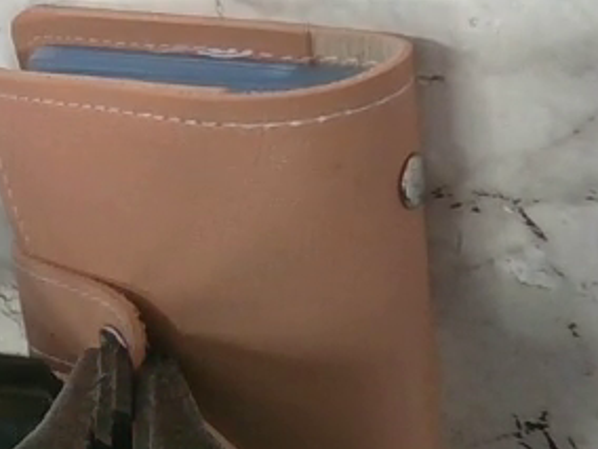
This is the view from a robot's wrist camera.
How much extra distance from the camera does the surface at <87, 235> have compared with the surface at <108, 382>? Answer: 2.0 cm
What's the distance to the surface at <205, 332> from the camera position? Answer: 13.4 cm
For this image, determine the depth of the surface at <316, 310>. Answer: 12.3 cm
Estimate the camera's range to the surface at <390, 306>. Answer: 12.4 cm
Tell me the distance from the viewpoint to the surface at <403, 254>. Answer: 12.1 cm
From where this photo was taken, how far away is the surface at <260, 125>? Answer: 11.2 cm
